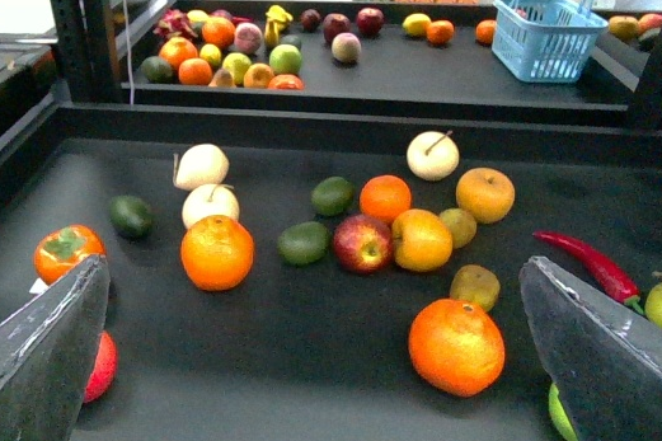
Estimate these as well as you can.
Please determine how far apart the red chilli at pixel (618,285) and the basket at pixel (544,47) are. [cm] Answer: Looks like 78.5 cm.
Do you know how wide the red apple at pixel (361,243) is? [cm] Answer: 8.0 cm or so.
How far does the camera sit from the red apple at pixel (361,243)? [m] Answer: Roughly 0.679 m from the viewpoint.
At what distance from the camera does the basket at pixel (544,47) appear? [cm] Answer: Its depth is about 125.3 cm.
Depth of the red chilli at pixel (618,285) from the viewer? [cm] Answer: Looks like 65.0 cm.
